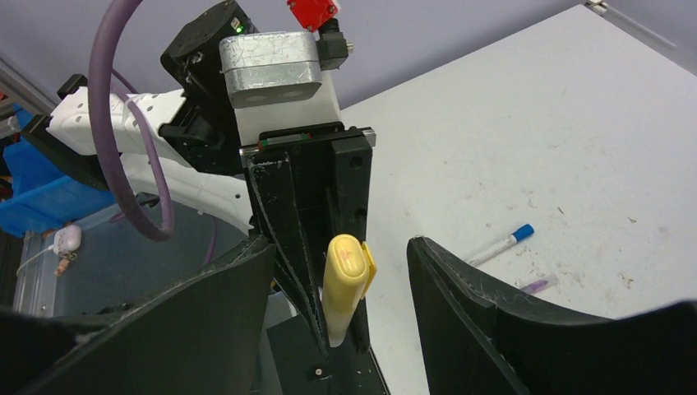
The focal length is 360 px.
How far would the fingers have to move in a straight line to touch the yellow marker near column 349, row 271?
1.4 centimeters
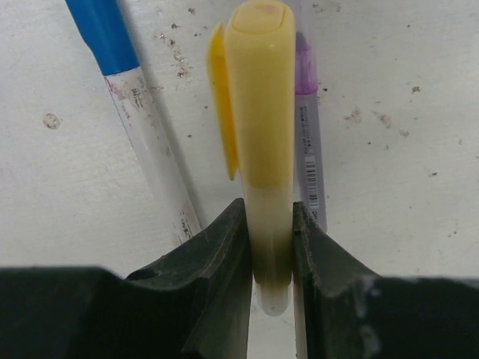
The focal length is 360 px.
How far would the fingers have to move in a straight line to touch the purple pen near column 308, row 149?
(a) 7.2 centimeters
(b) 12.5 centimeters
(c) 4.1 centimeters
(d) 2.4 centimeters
c
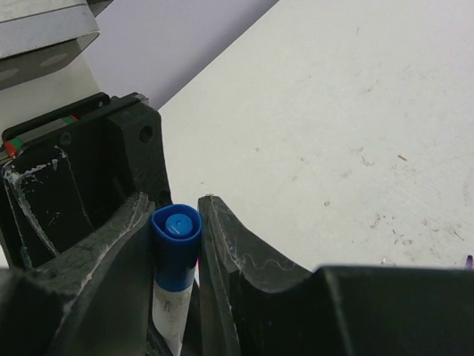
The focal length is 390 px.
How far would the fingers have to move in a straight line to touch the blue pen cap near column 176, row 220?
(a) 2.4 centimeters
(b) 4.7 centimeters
a
